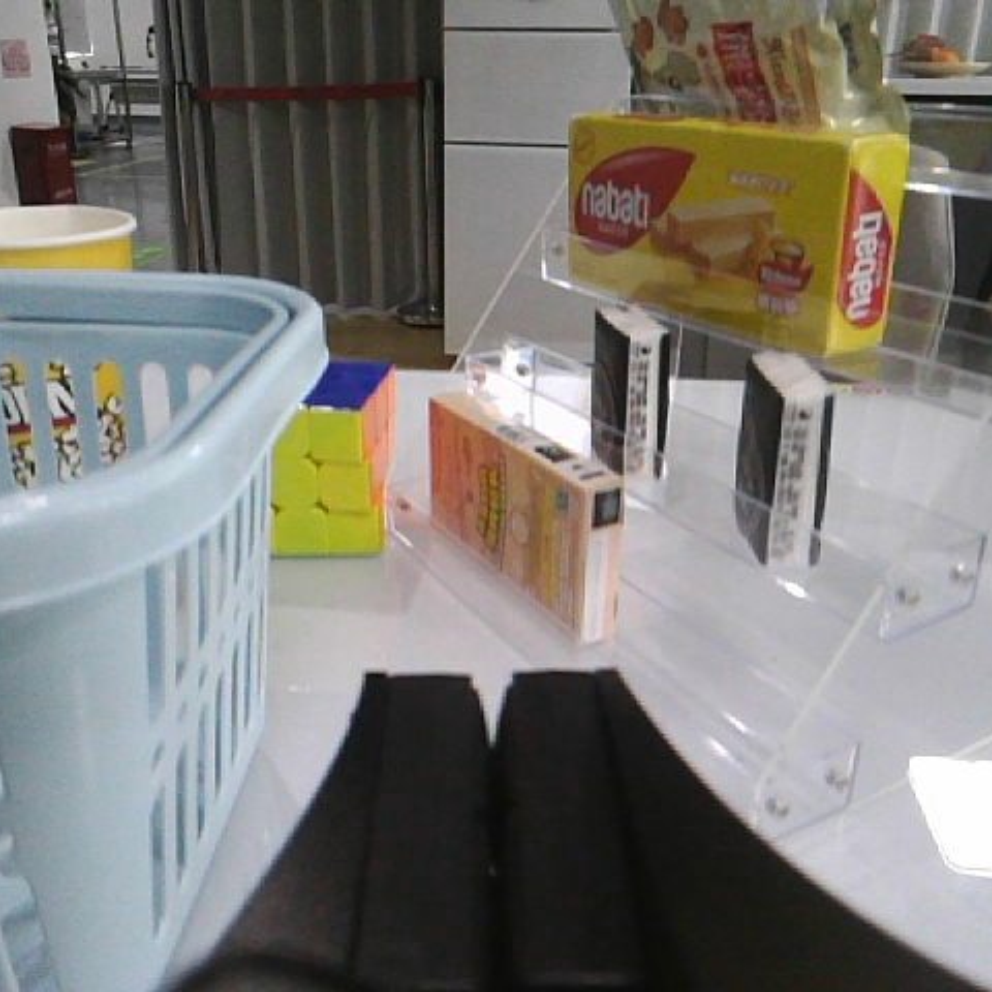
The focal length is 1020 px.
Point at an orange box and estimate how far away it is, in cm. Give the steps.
Position in the image: (753, 228)
Opposite edges: (725, 327), (741, 125)
Size in the image = √((741 - 725)² + (327 - 125)²) = 203 px
True size ≈ 9.2 cm
Depth = focal length × true size / size in the image = 1020 × 9.2 / 203 = 46.2 cm
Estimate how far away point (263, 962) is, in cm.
6.8
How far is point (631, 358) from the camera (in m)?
0.477
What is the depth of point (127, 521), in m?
0.216
